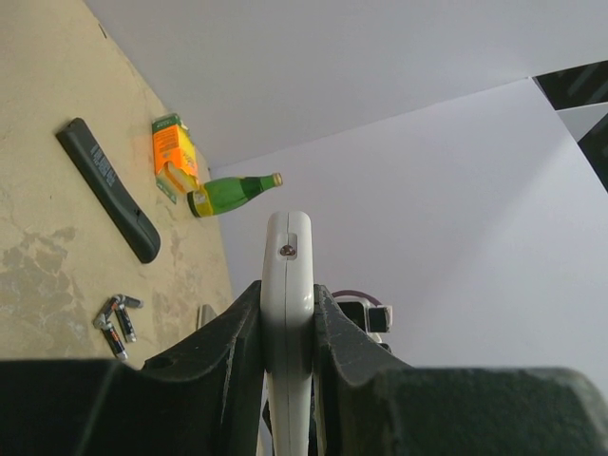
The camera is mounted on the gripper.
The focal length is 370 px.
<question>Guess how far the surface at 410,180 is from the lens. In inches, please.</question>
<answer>37in</answer>
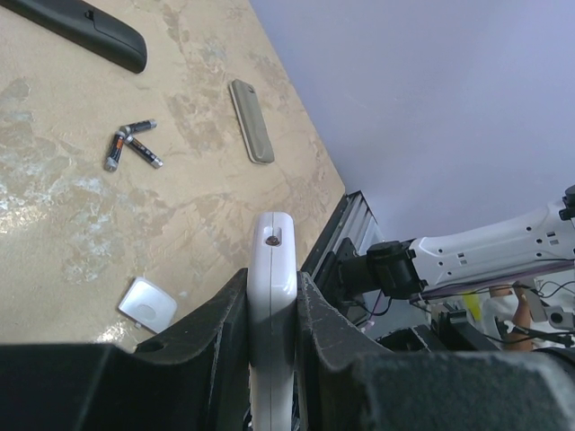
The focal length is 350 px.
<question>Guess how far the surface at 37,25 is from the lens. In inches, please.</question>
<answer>12in</answer>
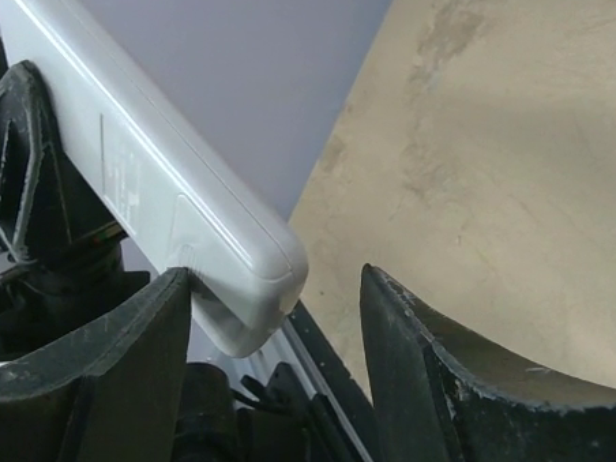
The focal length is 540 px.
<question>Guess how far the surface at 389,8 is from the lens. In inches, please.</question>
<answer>24in</answer>
